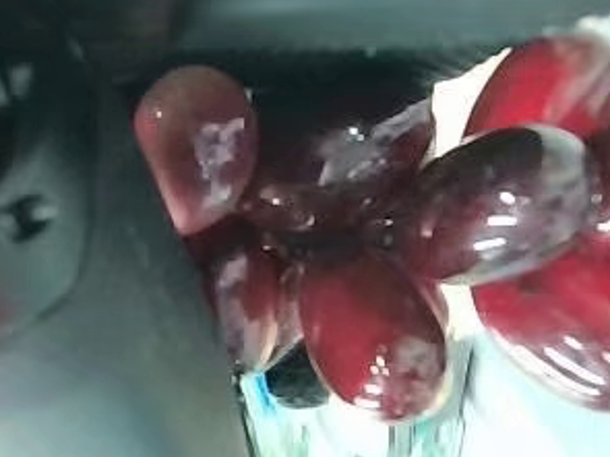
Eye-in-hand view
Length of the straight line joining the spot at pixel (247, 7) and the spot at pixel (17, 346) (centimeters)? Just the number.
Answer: 4.2
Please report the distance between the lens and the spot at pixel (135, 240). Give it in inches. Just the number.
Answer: 2.6
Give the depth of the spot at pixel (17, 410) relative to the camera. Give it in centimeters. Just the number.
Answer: 6.5
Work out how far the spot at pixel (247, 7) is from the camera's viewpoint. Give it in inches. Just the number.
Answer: 2.5
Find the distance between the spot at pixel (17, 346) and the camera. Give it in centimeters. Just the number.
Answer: 6.1
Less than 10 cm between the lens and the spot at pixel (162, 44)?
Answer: Yes.
